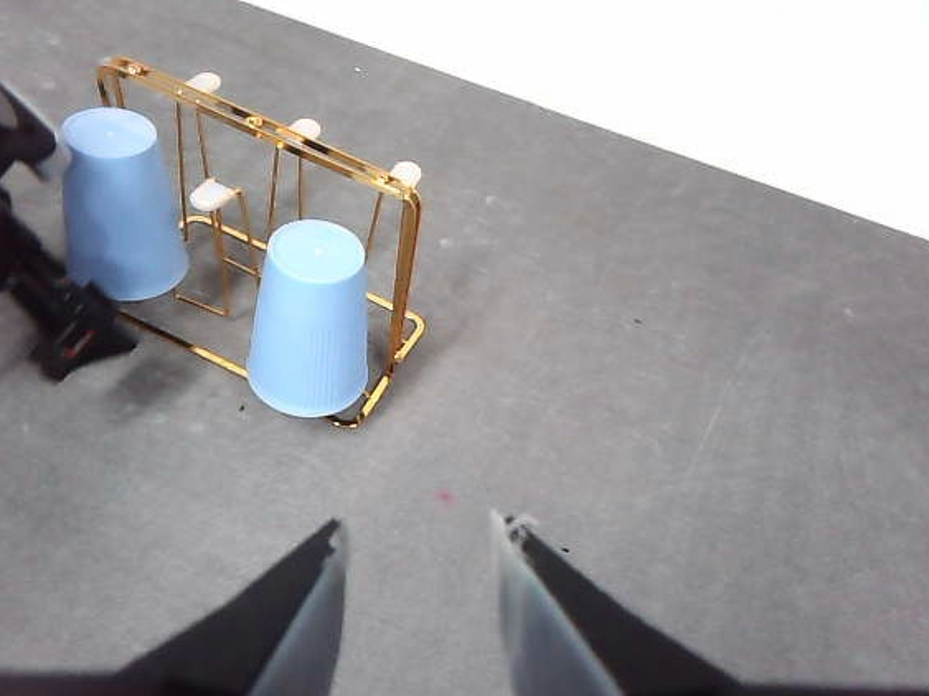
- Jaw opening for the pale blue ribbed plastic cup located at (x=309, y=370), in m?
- 0.067 meters
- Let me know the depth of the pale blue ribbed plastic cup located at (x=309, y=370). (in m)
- 0.457 meters
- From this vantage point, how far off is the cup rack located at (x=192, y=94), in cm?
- 45.9 centimeters
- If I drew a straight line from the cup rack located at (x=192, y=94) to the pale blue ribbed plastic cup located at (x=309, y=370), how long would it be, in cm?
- 18.4 centimeters
